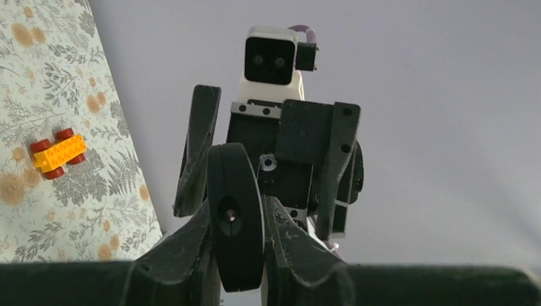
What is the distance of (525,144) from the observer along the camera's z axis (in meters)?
0.76

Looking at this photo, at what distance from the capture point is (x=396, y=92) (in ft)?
2.53

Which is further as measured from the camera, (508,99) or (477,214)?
(477,214)

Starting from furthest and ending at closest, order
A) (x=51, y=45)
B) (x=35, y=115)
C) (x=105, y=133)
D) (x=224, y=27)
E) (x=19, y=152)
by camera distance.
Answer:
(x=224, y=27) → (x=105, y=133) → (x=51, y=45) → (x=35, y=115) → (x=19, y=152)

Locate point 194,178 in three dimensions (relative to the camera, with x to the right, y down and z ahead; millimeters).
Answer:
(-47, 15, 212)

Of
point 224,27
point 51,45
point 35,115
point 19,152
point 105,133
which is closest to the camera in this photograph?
point 19,152

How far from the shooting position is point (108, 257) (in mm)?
636

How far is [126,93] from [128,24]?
0.529 feet

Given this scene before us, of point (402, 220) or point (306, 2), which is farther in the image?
point (402, 220)

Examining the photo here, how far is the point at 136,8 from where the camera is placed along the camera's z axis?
0.80 metres

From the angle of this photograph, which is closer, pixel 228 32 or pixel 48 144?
pixel 48 144

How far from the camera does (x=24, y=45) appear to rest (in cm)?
55.1

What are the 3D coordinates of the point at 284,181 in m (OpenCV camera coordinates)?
(0.011, 0.023, 0.284)

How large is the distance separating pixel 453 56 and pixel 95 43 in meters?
0.78

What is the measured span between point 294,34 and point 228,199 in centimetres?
22.6

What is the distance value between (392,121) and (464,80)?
164 mm

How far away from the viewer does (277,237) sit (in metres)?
0.09

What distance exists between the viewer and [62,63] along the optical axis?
25.10 inches

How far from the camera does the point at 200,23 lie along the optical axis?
790mm

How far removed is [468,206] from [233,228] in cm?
84.8

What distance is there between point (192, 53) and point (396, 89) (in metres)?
0.46

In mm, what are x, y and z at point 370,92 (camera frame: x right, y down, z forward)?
(217, -133, 777)

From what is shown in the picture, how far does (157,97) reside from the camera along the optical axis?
2.723ft
